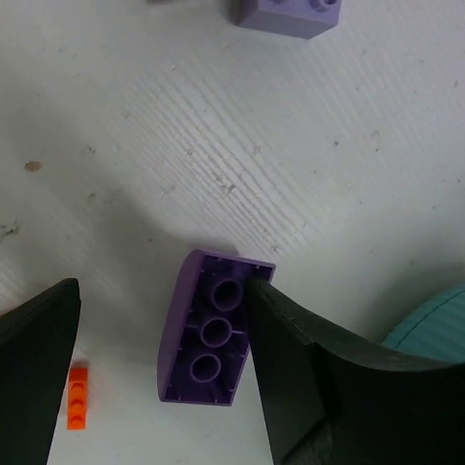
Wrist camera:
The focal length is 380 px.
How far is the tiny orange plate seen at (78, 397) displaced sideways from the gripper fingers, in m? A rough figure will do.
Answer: left 0.04
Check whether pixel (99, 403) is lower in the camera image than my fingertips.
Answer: yes
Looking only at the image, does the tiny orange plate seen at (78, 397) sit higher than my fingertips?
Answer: no
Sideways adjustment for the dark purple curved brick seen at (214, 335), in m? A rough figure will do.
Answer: right 0.02
